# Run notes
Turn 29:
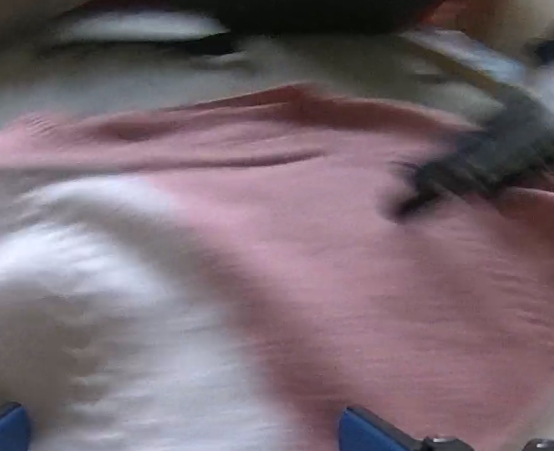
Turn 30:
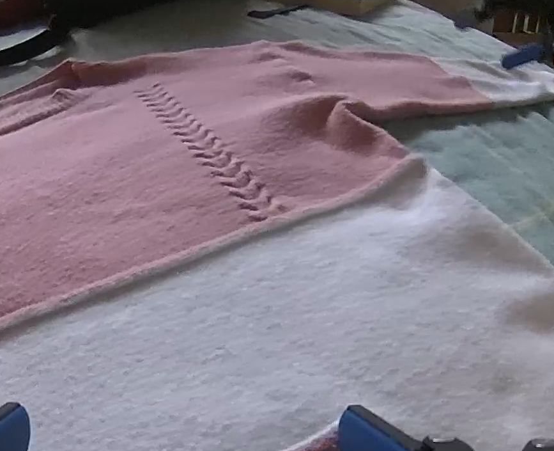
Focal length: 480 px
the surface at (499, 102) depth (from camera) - 408 mm
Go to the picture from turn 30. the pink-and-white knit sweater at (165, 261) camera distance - 208 mm
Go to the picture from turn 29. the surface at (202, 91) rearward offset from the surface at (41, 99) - 53 mm
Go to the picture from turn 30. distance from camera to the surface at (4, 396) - 145 mm
